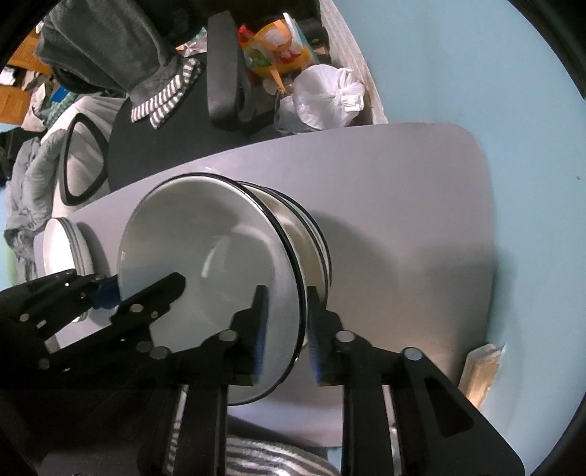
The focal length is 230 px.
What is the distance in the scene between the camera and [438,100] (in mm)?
188

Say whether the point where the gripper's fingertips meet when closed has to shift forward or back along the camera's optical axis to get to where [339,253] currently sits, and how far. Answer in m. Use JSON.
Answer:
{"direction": "forward", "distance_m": 0.052}

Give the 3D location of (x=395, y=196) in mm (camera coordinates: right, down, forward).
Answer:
(92, -33, 167)

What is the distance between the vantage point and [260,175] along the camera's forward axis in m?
0.19

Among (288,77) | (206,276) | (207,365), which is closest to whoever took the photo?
(207,365)

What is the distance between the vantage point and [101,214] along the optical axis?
0.24 metres

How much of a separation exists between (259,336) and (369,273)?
0.415 feet

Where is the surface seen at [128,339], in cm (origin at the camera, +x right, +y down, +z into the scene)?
(-7.2, 4.8, 7.9)

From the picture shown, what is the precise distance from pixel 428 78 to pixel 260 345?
32.7 centimetres

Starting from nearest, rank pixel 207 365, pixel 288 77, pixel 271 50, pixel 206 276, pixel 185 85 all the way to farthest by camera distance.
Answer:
pixel 207 365, pixel 206 276, pixel 185 85, pixel 271 50, pixel 288 77

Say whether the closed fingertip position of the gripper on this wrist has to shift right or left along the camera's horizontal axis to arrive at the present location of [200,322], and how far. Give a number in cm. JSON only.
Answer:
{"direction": "left", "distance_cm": 6.0}

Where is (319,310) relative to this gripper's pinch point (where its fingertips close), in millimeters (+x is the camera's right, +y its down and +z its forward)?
(15, -4, -35)

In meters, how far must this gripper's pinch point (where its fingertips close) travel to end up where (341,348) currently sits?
0.06

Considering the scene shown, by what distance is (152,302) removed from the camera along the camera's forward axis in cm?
10.5

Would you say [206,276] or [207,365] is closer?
[207,365]

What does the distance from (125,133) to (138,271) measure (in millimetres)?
606

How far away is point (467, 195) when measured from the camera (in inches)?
5.95

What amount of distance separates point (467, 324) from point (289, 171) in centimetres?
23.4

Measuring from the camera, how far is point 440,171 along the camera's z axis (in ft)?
0.51

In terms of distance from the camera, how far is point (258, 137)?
0.65 metres

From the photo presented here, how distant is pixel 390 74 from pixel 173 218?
0.42 meters

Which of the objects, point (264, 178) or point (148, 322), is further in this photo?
point (264, 178)

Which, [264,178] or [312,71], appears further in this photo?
[312,71]

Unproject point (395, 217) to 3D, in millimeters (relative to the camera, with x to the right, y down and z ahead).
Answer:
(92, -16, 169)

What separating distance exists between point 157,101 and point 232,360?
0.60 metres

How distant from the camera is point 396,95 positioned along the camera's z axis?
0.31m

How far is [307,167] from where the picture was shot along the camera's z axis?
0.590 ft
